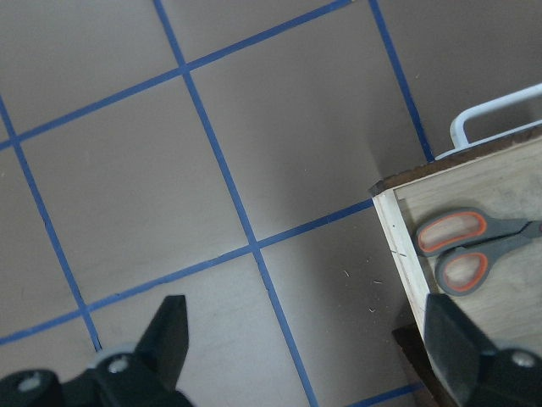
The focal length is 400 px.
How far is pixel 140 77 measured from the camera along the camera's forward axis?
0.495 metres

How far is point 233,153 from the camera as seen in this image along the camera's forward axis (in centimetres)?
48.8

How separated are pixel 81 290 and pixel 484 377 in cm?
54.2

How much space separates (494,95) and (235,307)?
39.6 centimetres

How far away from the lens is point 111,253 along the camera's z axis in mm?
515

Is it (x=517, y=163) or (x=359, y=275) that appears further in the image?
(x=359, y=275)

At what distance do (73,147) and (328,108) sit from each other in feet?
1.080

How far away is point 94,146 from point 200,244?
186mm

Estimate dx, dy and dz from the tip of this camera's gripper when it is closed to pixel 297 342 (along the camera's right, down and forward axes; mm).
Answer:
(13, 136, 334)

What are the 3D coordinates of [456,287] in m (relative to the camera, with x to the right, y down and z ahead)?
(0.158, 0.076, 0.349)

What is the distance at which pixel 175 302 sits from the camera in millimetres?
132

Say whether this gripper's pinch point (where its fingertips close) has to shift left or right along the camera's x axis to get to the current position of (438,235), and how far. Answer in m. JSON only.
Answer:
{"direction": "right", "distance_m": 0.132}

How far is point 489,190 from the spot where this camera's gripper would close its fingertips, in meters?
0.261

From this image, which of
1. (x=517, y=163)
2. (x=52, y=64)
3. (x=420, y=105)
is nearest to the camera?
(x=517, y=163)

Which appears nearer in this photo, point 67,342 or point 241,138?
point 241,138

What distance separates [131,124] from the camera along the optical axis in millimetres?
500

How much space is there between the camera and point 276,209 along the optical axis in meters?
0.486

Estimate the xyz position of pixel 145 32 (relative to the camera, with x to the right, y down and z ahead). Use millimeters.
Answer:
(-165, -210, 491)

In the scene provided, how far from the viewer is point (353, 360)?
48.6 centimetres

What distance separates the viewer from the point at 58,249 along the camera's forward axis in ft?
1.717

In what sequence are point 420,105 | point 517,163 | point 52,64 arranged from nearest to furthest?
point 517,163, point 420,105, point 52,64

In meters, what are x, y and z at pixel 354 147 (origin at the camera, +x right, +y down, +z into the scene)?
(0.091, -0.066, 0.471)

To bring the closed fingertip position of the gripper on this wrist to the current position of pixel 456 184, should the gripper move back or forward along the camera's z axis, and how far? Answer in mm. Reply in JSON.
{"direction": "forward", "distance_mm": 194}

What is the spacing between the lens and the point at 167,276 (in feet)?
1.667

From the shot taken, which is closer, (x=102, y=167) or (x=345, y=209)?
(x=345, y=209)

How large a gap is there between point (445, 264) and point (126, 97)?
1.363 ft

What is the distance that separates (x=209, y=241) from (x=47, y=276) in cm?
23.0
